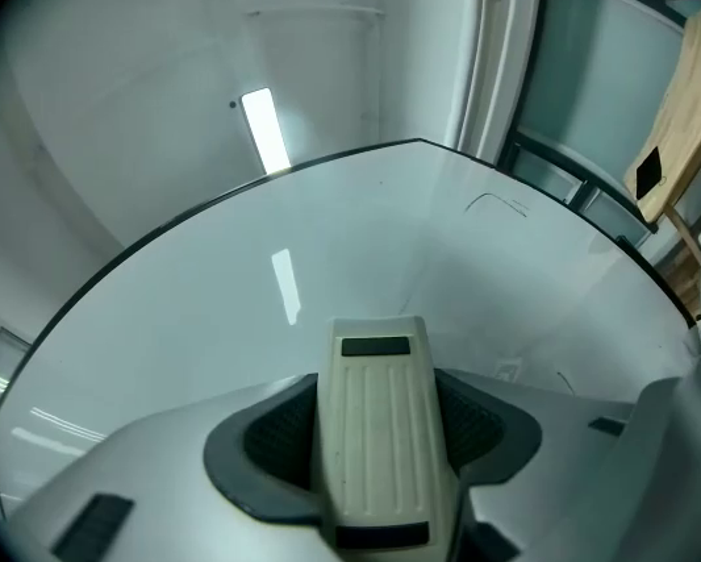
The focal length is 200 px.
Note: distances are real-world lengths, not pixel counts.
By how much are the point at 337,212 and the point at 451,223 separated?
12.5 cm

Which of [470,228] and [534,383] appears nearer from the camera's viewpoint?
[534,383]

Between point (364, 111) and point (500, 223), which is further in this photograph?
point (364, 111)

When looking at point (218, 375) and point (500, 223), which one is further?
point (500, 223)

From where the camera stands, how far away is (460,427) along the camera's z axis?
2.24 inches

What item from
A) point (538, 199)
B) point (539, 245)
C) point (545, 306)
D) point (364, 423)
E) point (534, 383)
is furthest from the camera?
point (538, 199)

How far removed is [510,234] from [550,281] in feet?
0.23

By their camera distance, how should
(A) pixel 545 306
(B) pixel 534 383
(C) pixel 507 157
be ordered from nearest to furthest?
(B) pixel 534 383, (A) pixel 545 306, (C) pixel 507 157

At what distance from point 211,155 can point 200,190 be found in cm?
28.8

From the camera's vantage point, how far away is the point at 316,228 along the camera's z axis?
186 mm

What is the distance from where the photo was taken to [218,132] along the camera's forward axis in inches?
45.51

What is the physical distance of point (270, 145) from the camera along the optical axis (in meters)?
1.13

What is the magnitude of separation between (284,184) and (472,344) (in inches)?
11.12

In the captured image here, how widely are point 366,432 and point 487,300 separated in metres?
0.13

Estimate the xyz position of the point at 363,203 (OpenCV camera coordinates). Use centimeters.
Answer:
(1.4, -8.9, 21.7)

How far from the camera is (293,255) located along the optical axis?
0.530 feet

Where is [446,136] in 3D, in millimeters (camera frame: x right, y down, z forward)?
(688, -1082, 1176)

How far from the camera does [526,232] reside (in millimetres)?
193

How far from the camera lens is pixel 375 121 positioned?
190.6cm

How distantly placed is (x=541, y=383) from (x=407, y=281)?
0.12 metres

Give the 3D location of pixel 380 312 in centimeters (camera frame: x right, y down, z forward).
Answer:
(2.0, 2.1, 12.8)

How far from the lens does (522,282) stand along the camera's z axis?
143 millimetres

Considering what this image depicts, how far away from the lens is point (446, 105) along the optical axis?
1256 millimetres
